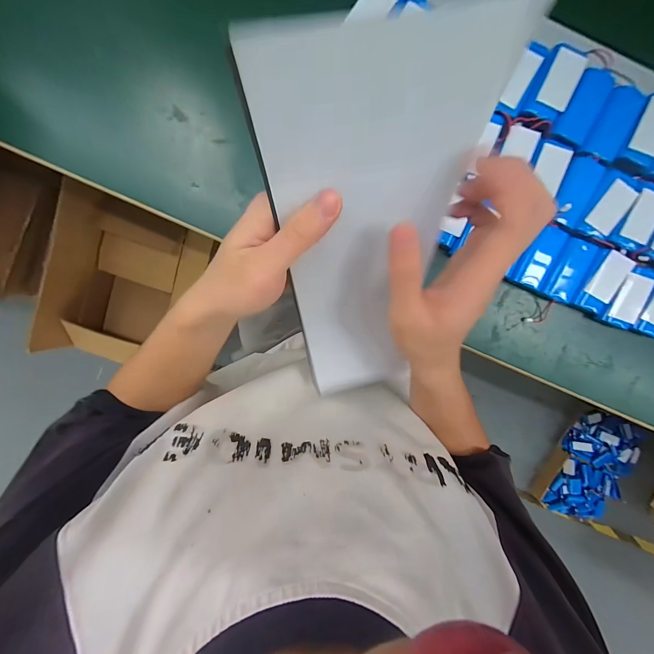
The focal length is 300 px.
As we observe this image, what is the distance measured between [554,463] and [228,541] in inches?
51.66

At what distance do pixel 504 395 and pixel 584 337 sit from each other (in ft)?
2.98

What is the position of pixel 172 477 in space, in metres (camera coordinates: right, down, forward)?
(-0.107, 0.105, 0.207)

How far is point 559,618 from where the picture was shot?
0.20 m

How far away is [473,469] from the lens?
1.017 ft

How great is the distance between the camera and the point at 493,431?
1.19 m

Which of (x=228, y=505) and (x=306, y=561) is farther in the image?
(x=228, y=505)

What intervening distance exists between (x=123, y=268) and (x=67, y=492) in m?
0.75

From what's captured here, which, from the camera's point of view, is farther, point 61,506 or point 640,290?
point 640,290

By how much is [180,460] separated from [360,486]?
0.441 ft

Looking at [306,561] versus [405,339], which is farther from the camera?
[405,339]

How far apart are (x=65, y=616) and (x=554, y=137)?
51.8cm

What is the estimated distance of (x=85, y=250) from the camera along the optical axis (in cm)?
70.4

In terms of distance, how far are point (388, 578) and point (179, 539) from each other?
0.12 metres

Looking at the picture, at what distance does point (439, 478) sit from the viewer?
25.1 centimetres

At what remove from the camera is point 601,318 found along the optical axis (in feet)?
1.09

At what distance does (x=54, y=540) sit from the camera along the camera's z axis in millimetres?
163

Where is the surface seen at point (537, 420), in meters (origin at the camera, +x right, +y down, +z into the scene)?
(0.758, 0.338, 1.071)

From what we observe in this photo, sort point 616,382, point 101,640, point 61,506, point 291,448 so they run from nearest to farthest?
point 101,640
point 61,506
point 291,448
point 616,382

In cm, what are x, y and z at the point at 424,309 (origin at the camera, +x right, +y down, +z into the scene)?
(6.5, -1.2, 19.8)

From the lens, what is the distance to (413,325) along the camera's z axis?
206 mm

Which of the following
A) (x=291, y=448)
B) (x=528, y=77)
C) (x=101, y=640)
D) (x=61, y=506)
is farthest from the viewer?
(x=528, y=77)

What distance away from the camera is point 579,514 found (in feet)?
3.38
